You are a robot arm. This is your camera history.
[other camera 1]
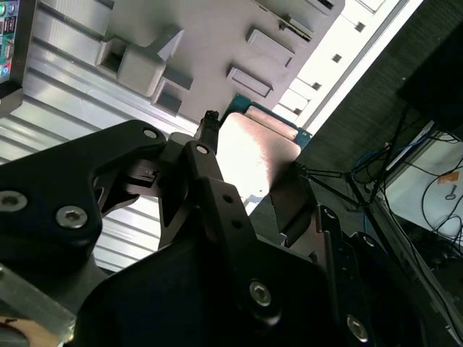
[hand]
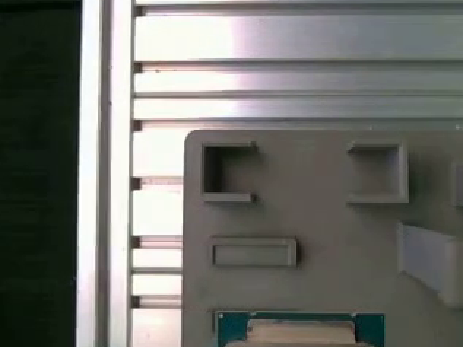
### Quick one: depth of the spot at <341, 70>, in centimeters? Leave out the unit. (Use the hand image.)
38.9

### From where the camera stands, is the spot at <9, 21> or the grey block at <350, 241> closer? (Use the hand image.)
grey block at <350, 241>

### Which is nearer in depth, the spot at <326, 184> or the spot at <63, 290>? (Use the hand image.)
spot at <326, 184>

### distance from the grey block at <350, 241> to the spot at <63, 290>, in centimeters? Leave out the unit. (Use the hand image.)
100.0

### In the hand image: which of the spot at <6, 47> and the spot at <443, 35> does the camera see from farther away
spot at <6, 47>

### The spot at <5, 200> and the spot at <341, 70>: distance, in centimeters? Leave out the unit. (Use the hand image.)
106.1

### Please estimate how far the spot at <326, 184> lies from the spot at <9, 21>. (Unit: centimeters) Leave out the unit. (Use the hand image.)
112.9

